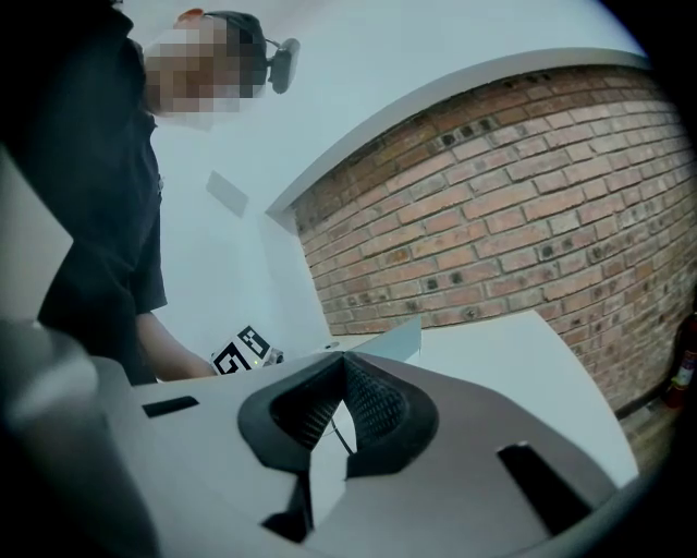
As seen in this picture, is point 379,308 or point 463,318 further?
point 379,308

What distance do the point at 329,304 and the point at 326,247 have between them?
26.0 cm

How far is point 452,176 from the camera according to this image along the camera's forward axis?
402mm

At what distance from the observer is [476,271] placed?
411 mm

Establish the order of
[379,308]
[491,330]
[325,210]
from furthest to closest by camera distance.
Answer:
[325,210], [379,308], [491,330]

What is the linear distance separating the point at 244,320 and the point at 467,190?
0.941 m

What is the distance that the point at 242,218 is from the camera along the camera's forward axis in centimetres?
72.5

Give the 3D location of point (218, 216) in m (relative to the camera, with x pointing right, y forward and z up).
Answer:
(-0.612, 0.648, 0.277)

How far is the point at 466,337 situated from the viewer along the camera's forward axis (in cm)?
37.8

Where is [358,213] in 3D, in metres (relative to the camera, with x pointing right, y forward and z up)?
(0.047, 0.602, 0.233)

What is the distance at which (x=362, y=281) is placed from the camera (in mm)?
638

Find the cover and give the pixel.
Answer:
(399,337)

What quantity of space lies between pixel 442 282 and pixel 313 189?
2.177 feet

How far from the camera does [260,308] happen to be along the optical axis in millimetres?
680

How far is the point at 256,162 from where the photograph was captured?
66.2cm

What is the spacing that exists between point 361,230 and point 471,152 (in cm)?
45.2

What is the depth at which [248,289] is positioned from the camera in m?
0.676

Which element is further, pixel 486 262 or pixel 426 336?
pixel 426 336
